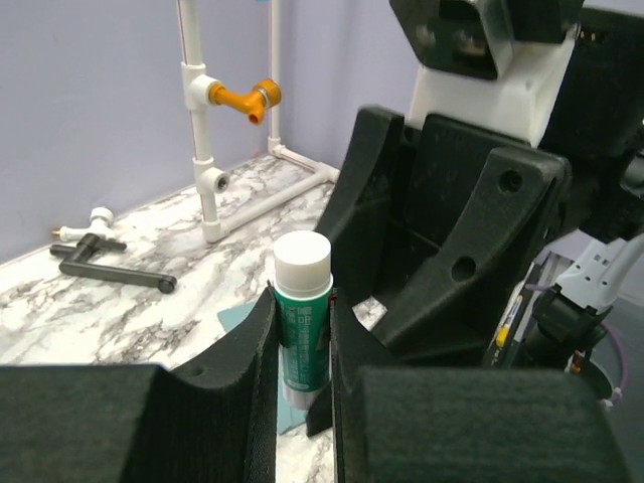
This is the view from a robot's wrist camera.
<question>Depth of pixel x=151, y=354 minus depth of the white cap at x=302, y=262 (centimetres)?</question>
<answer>43.6 centimetres</answer>
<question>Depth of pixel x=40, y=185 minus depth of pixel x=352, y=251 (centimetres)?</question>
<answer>46.9 centimetres</answer>
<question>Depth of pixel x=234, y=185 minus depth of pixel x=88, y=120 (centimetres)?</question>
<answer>26.3 centimetres</answer>
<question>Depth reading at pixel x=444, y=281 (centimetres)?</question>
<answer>14.2 centimetres</answer>
